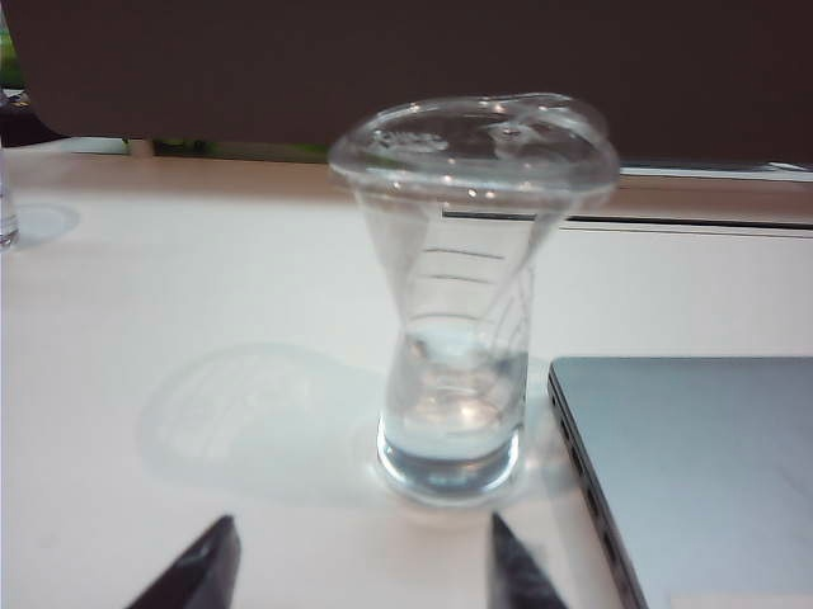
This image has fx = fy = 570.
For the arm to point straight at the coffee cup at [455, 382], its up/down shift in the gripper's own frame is 2.1 inches down.
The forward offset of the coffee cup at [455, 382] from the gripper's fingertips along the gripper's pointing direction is 4.5 inches.
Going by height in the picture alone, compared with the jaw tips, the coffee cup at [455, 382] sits higher.
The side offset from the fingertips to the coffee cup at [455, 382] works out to 0.9 inches right.
